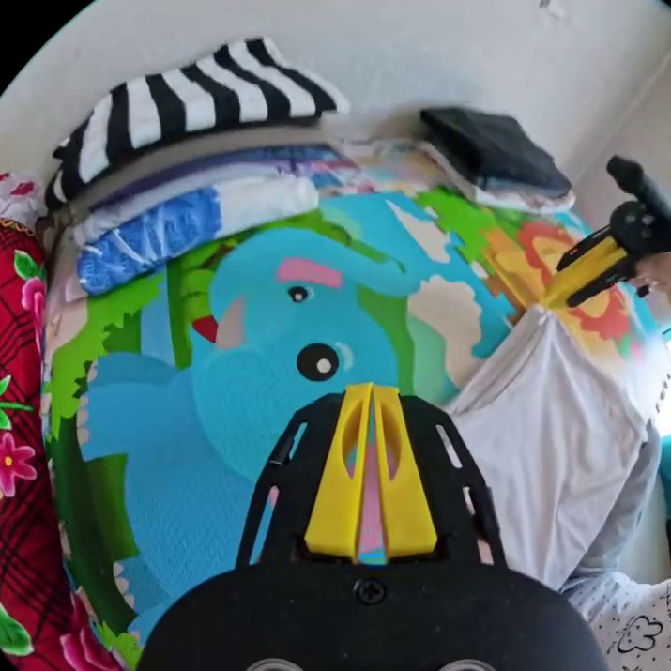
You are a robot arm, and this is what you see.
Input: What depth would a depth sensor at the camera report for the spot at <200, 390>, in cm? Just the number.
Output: 29.7
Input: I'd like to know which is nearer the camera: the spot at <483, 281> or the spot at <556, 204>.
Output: spot at <483, 281>
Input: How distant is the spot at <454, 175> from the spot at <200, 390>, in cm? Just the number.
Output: 76.1
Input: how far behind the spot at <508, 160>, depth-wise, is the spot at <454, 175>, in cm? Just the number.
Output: 11.9
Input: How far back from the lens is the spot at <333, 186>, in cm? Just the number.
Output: 55.1
